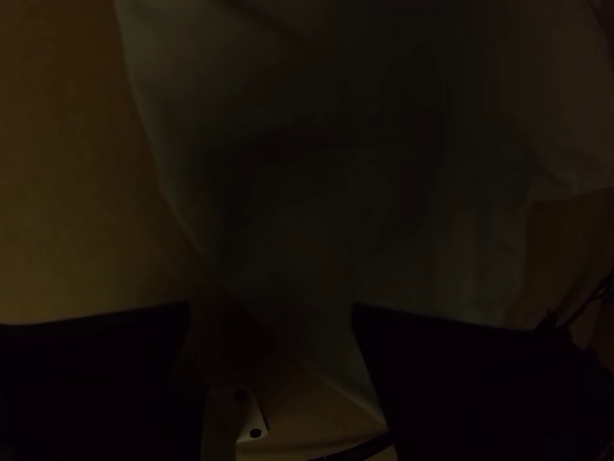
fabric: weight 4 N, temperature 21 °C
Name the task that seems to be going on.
possibly handling or folding cloth
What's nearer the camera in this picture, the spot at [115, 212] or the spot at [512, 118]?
The spot at [115, 212].
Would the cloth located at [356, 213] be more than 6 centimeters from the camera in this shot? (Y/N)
Y.
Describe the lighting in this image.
very dark and underexposed
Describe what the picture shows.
A very dim view shows a pale piece of fabric spread on a brownish surface, with dark gripper parts at the bottom and some thin dark cables near the lower right.
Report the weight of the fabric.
4 N
